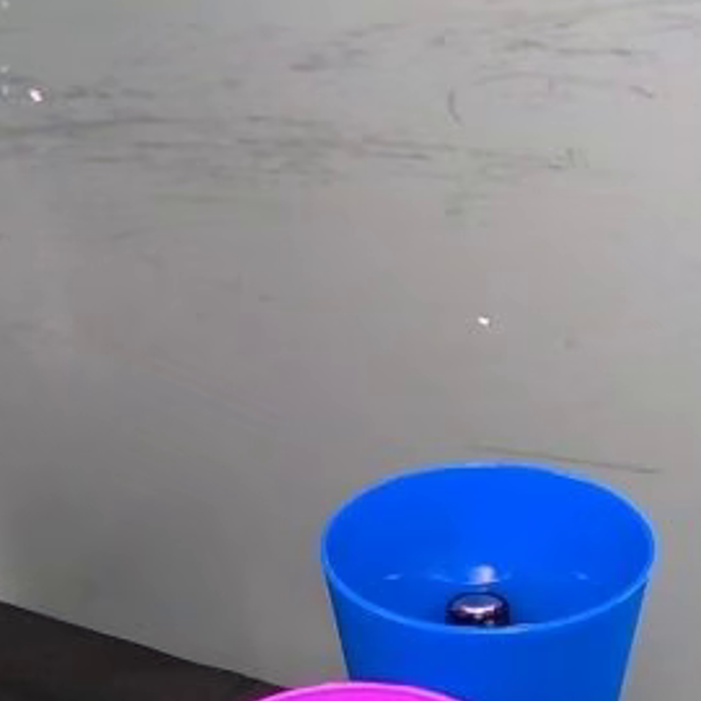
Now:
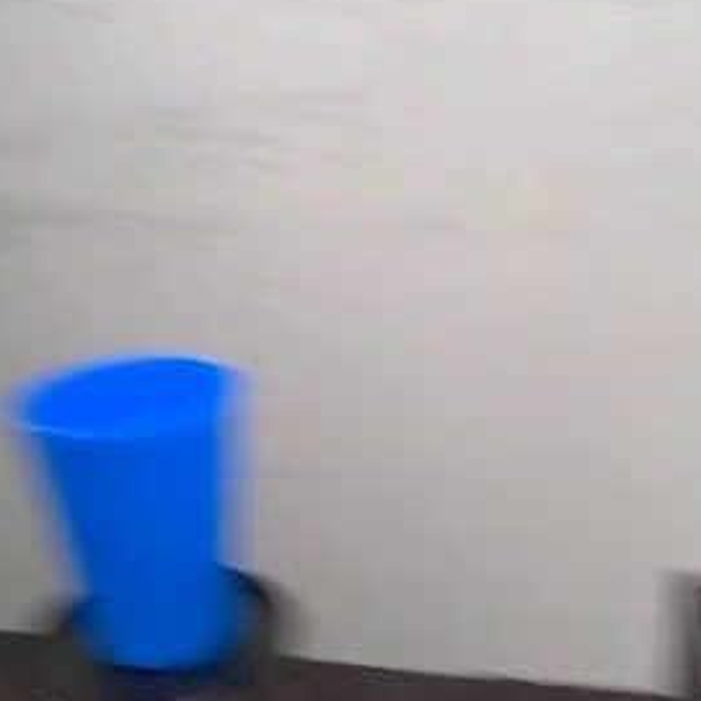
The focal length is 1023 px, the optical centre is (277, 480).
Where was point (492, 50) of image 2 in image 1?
out of view
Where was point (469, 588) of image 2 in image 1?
out of view
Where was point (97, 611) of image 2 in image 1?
out of view
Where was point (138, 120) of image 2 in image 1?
[474, 31]
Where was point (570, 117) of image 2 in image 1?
out of view
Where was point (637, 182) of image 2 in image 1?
out of view
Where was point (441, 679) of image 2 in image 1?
out of view
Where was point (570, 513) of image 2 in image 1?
out of view
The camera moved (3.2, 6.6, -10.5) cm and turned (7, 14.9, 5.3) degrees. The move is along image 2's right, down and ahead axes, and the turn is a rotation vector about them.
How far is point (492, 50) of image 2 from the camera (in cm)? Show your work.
Same point in image 1: out of view, so can't triangulate
Estimated depth: about 60.1 cm
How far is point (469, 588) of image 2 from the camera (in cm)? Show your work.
Same point in image 1: out of view, so can't triangulate
Estimated depth: about 76.9 cm
